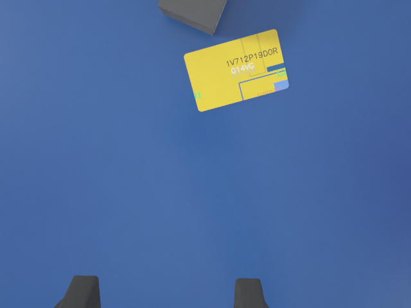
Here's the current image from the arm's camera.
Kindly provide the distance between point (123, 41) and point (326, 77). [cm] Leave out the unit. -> 18.7
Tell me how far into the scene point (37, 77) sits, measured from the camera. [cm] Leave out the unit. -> 36.0
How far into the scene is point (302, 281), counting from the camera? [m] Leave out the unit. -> 0.401
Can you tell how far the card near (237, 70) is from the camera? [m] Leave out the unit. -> 0.357
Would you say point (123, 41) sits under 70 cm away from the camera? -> Yes.
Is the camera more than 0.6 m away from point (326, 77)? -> No.
